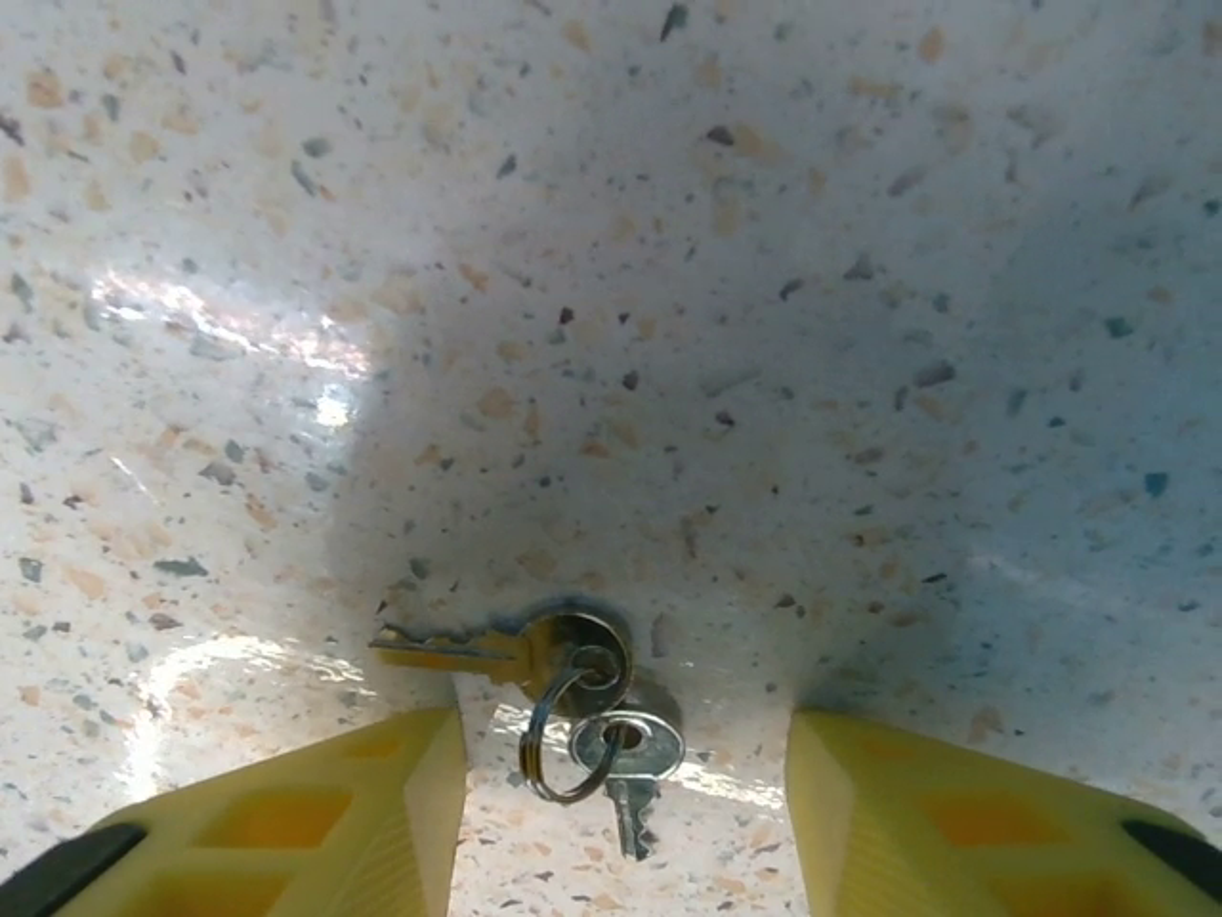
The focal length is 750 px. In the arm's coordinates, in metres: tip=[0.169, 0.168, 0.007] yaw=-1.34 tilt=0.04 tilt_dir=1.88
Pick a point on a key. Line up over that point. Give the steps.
Key: at (655, 746)
Where the gripper would land: (624, 743)
Gap right in the picture ≈ 0.004 m
Gap up in the picture ≈ -0.001 m
Picture right, in the arm's axes = (cos(yaw), sin(yaw)) = (cos(-1.34), sin(-1.34)) = (0.229, -0.973)
Picture up, in the arm's axes = (-sin(yaw), cos(yaw)) = (0.973, 0.229)
Move = gap right × picture right + gap up × picture up = 0.004 × (0.229, -0.973) + (-0.001) × (0.973, 0.229) = (0.000, -0.004) m
Goal = tip + move = (0.169, 0.168) + (0.000, -0.004) = (0.169, 0.164) m
Length of the move = √(0.000² + (-0.004)²) = 0.004 m
Lined up to begin with (within 0.02 m)? 0.004 < 0.02, so yes
